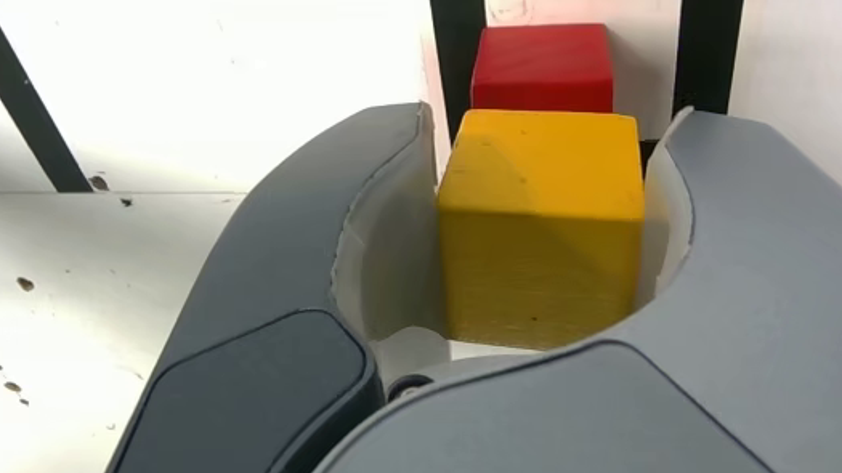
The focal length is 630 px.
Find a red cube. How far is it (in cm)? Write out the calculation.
Pixel: (530, 66)
Edge pixels: (475, 68), (611, 68)
Apparent span = 611 − 475 = 136 px
Real span ≈ 3.9 cm
Depth = focal length × real span / apparent span = 630 × 3.9 / 136 = 18.1 cm
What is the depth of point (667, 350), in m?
0.062
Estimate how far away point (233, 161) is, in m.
0.260
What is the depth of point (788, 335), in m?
0.063
